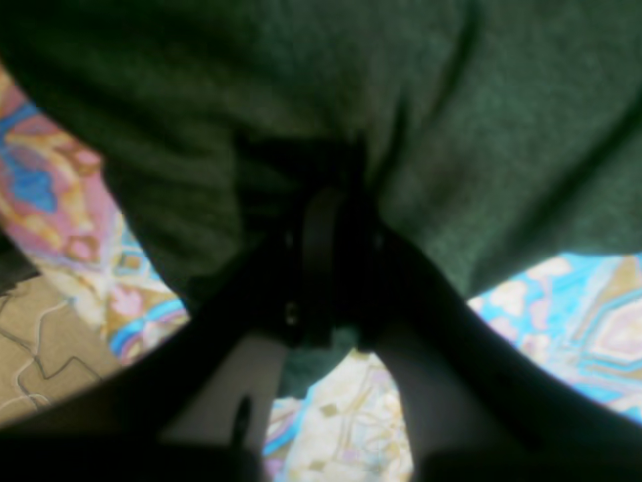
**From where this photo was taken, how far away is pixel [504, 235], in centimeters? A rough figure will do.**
12 centimeters.

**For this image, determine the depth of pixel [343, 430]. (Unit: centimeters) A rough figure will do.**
16 centimeters.

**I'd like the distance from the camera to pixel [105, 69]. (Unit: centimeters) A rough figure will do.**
11 centimeters.

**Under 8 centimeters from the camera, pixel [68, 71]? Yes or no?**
No.

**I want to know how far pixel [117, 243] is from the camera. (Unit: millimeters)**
134 millimeters.

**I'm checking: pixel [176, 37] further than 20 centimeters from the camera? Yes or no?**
No.

